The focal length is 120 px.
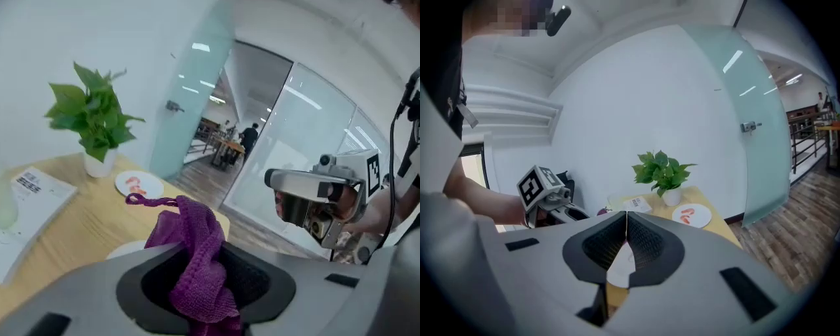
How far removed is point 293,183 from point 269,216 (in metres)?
1.99

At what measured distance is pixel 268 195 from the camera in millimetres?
1743

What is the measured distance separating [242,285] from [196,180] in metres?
2.21

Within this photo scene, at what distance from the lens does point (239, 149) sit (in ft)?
10.16

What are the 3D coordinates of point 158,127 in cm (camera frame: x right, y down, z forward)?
(-48.0, -38.7, 110.9)

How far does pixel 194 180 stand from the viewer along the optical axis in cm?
225.7

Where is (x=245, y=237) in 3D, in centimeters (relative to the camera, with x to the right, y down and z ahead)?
(47.1, 88.8, 144.4)

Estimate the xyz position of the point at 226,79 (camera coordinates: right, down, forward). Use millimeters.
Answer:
(390, -2023, 2568)

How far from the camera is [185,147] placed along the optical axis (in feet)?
6.00

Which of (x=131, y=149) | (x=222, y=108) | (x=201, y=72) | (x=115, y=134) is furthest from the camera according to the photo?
(x=222, y=108)

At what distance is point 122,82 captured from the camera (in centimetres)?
60.2

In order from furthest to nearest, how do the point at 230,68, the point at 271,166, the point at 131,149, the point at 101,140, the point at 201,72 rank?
the point at 230,68 > the point at 271,166 > the point at 201,72 > the point at 131,149 > the point at 101,140

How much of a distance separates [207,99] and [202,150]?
87.24 inches

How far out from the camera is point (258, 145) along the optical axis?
1.67 meters

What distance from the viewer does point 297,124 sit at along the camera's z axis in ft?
4.92

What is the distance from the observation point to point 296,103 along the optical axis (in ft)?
4.74

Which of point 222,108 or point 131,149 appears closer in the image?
point 131,149

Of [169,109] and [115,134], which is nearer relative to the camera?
[115,134]

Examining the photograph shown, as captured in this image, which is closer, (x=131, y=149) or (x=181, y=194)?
(x=181, y=194)

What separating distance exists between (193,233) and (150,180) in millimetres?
379

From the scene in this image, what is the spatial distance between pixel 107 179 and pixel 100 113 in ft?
0.67

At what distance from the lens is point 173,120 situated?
4.192 feet

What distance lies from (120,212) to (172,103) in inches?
40.68
